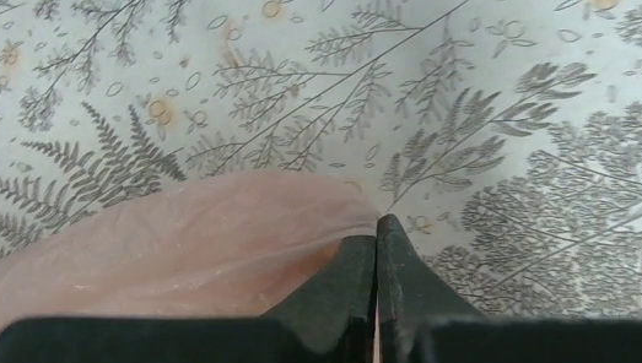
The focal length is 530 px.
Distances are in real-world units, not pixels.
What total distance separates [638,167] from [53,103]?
0.29 m

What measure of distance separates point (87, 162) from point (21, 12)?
9.0cm

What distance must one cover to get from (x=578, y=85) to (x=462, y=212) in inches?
3.03

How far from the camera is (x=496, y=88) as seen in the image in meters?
0.23

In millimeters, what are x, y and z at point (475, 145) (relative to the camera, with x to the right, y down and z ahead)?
(71, -17, 236)

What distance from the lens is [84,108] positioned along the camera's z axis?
0.963ft

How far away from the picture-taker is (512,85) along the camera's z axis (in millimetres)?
230

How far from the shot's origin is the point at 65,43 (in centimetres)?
29.5

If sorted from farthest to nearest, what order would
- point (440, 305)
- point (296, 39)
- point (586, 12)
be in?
point (296, 39)
point (586, 12)
point (440, 305)

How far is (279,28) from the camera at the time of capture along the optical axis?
26.0cm

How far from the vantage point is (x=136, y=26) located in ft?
0.93

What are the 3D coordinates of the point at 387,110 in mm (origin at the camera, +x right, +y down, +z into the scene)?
(32, -33, 247)

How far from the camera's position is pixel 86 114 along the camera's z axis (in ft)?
0.96

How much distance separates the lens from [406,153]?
0.25 metres

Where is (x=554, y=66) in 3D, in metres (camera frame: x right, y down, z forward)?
(0.104, -0.051, 0.224)

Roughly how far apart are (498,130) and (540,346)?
0.706 ft

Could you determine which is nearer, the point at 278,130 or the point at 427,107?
the point at 427,107

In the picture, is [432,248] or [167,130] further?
[167,130]

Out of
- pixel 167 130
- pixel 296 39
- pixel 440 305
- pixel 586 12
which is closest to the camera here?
pixel 440 305

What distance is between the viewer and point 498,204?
235mm

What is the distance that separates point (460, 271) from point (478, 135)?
2.49 inches

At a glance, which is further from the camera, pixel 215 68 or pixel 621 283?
pixel 215 68

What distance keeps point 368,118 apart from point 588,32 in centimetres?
10.6
